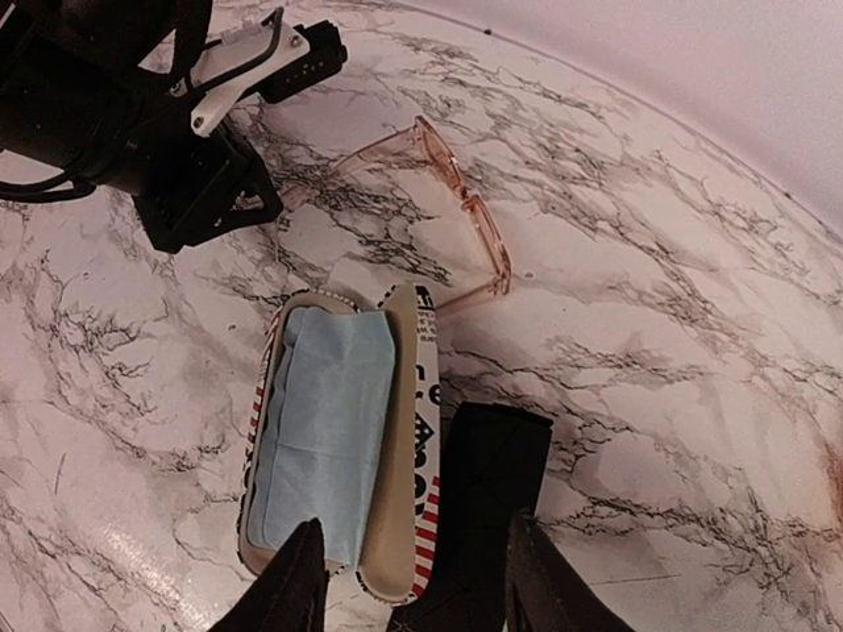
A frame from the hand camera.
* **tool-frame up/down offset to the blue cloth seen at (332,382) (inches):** down 2.0
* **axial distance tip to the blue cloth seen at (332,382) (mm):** 139
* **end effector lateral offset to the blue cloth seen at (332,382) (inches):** left 1.7
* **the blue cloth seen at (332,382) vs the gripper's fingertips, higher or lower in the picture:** higher
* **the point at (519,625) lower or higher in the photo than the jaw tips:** lower
